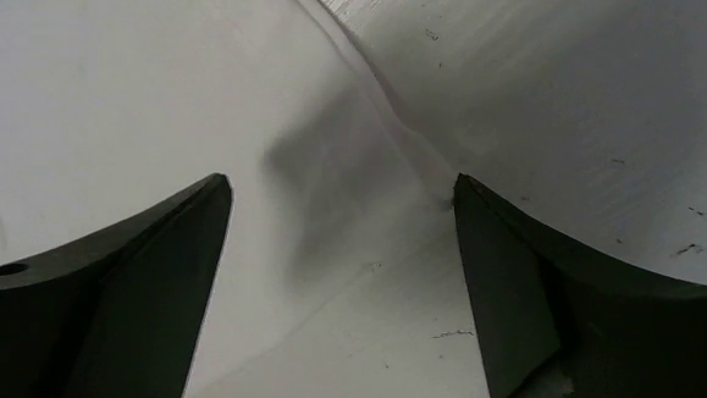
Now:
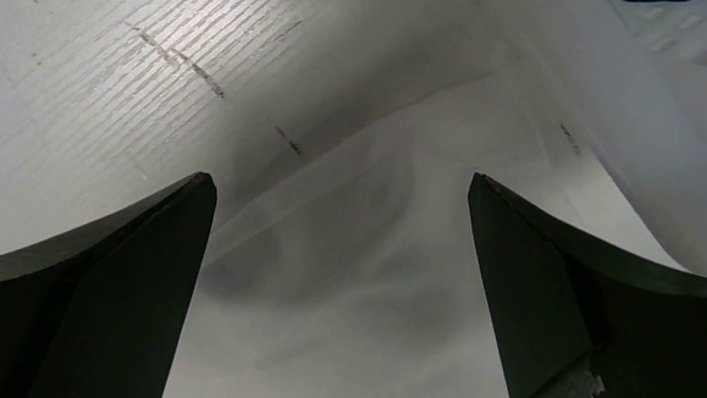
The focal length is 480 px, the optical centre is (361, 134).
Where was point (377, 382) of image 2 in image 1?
out of view
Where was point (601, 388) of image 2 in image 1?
on the gripper
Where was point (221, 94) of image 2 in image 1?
out of view
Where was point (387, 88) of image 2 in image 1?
out of view
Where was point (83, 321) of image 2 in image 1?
on the gripper
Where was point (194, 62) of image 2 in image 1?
out of view
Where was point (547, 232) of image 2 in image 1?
on the gripper
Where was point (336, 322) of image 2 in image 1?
out of view
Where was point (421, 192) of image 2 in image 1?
out of view
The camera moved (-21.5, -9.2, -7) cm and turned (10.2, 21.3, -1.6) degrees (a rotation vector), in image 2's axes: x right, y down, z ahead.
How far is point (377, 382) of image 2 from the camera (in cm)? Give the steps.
In image 1: out of view, so can't triangulate
Depth ≈ 19.1 cm
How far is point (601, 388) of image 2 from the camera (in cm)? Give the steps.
In image 1: it moves with the camera, so can't triangulate
Depth ≈ 7.2 cm
